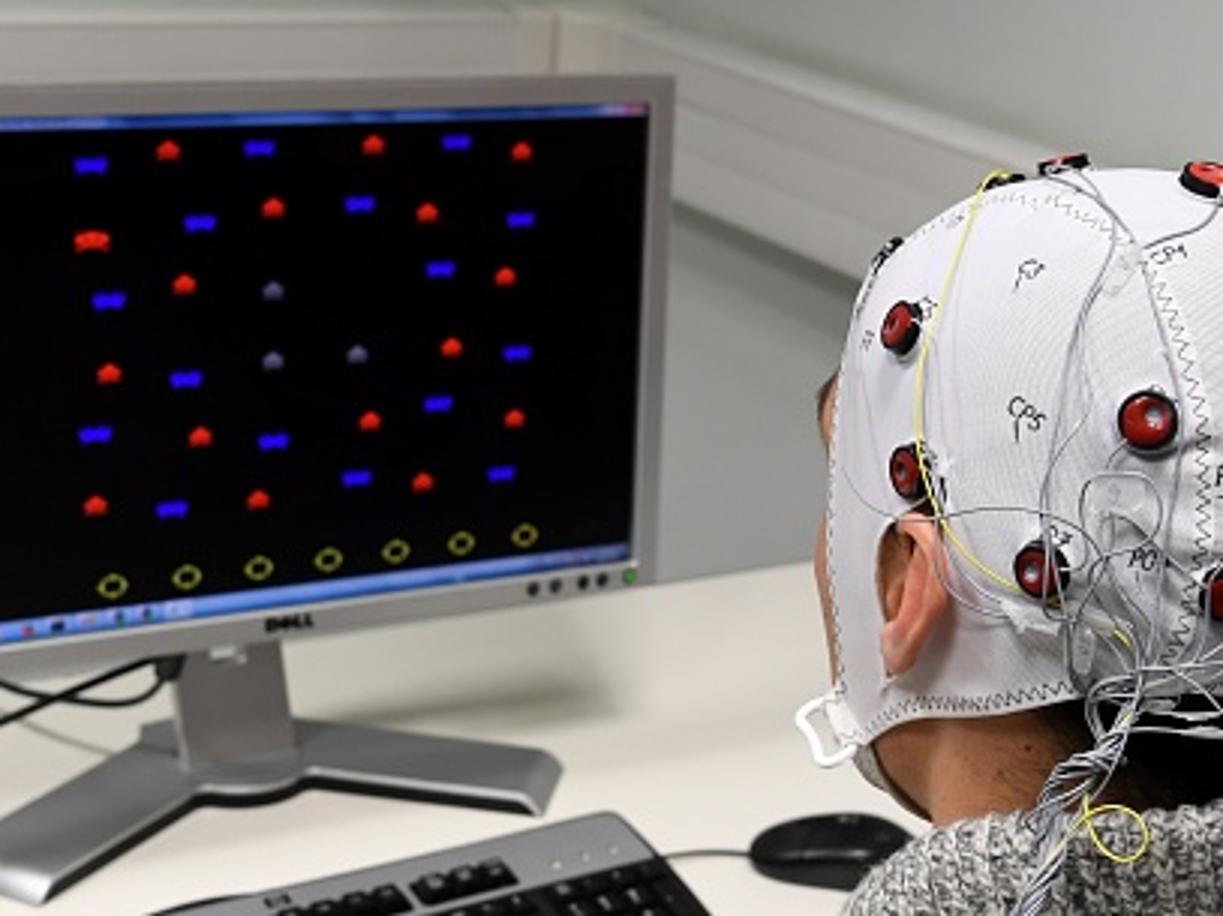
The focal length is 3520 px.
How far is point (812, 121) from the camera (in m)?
2.369
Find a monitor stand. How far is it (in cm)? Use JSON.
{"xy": [235, 770], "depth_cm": 186.2}
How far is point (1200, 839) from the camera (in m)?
1.329
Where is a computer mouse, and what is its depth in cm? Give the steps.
Location: (824, 848)
Edges: (749, 857), (908, 836)
Apparent size = √((908 − 749)² + (857 − 836)²) = 160 px
True size ≈ 8.2 cm
Depth = focal length × true size ÷ apparent size = 3520 × 8.2 ÷ 160 = 180.4 cm
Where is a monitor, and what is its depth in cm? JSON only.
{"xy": [235, 406], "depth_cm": 180.6}
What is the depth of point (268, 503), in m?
1.833
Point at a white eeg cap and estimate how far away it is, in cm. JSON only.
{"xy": [1116, 448], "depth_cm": 131.4}
